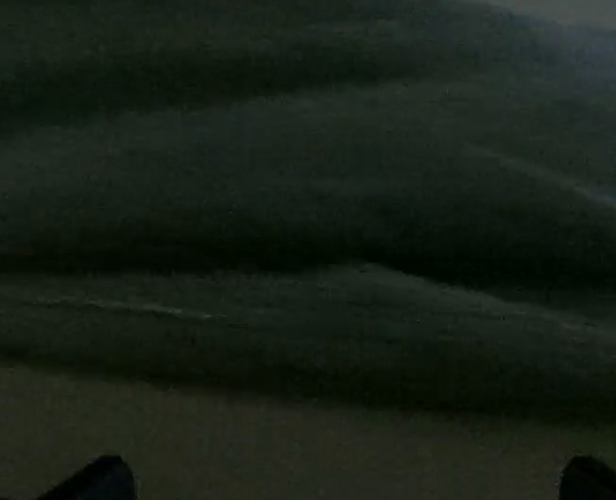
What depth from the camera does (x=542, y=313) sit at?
8.50 inches

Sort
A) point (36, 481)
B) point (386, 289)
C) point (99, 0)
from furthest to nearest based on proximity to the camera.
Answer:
1. point (99, 0)
2. point (386, 289)
3. point (36, 481)

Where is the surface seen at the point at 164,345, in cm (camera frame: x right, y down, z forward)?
(-4.1, 2.7, 19.9)

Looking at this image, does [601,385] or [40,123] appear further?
[40,123]

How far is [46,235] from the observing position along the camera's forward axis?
229mm

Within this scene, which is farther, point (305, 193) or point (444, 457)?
point (305, 193)

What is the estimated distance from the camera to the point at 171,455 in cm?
17.4

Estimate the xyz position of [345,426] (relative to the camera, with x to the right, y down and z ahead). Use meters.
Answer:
(0.010, 0.047, 0.184)

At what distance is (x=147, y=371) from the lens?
193 mm

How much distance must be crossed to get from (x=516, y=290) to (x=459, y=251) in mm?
23

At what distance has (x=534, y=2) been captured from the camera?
401mm

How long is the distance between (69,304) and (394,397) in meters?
0.101

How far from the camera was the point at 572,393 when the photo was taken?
0.639 ft

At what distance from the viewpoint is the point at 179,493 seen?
16.6 cm

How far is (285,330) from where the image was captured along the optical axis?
0.204 m

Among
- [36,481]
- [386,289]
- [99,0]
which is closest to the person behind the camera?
[36,481]

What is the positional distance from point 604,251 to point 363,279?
9.1cm

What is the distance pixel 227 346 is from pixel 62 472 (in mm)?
59

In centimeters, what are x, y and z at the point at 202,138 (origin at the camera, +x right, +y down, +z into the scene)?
(-4.1, -4.4, 27.2)

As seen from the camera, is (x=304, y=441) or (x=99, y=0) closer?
(x=304, y=441)

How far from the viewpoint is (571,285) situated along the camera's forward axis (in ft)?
0.756

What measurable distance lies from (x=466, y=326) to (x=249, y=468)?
0.079 m

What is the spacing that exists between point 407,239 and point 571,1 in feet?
0.893
